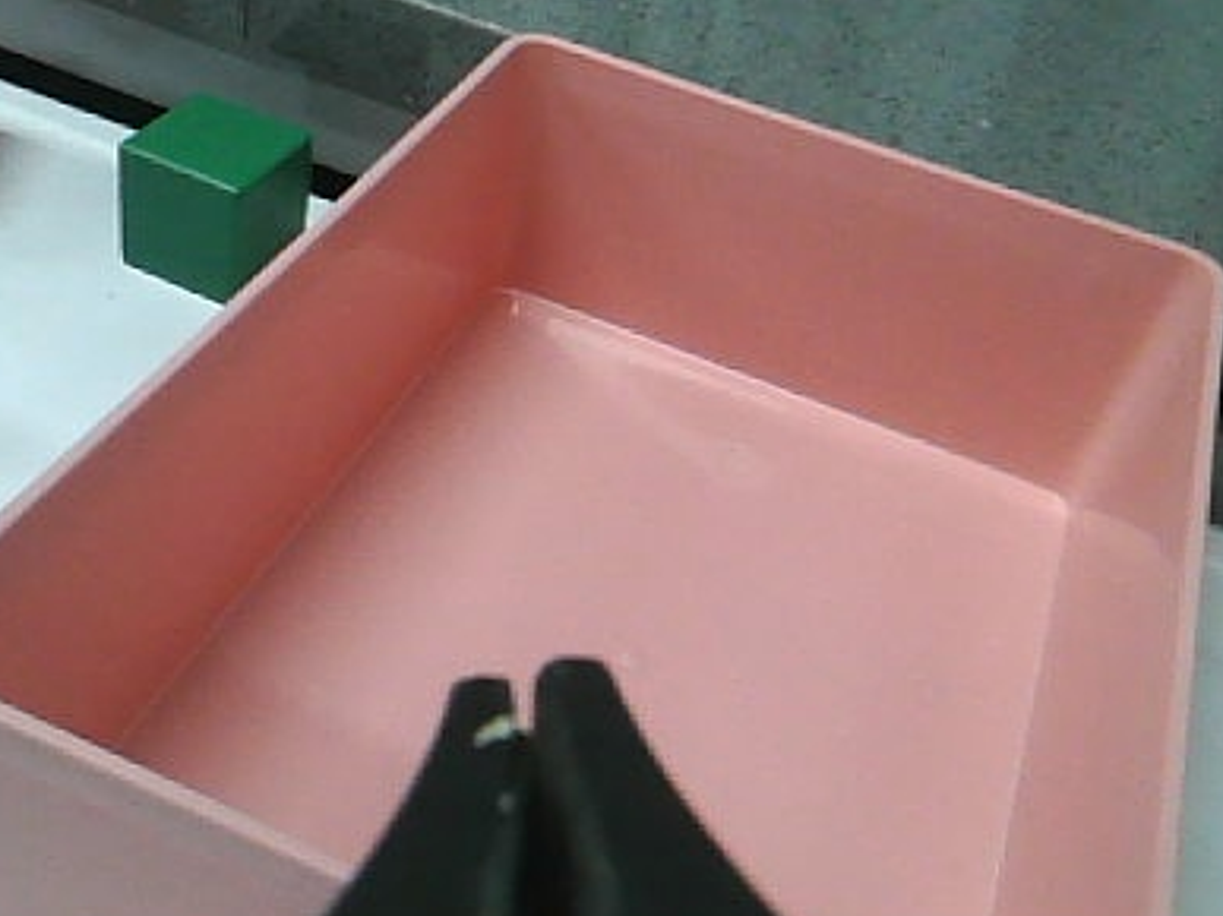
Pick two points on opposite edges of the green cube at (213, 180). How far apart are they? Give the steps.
True size ≈ 6.7 cm
Opposite edges: (177, 283), (239, 107)
Apparent size = sqrt((239 - 177)^2 + (283 - 107)^2) = 187 px
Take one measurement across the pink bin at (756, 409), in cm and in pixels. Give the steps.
True size ≈ 25.6 cm
Opposite edges: (23, 497), (1189, 644)
Apparent size = sqrt((1189 - 23)^2 + (644 - 497)^2) = 1175 px
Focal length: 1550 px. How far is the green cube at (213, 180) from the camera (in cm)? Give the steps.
Distance from the camera = focal length * true size / apparent size = 1550 * 6.7 / 187 = 55.5 cm
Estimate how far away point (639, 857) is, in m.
0.085
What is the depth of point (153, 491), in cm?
36.9
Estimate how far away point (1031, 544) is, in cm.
51.5
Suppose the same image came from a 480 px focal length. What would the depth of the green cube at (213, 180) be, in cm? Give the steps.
Distance from the camera = focal length * true size / apparent size = 480 * 6.7 / 187 = 17.2 cm
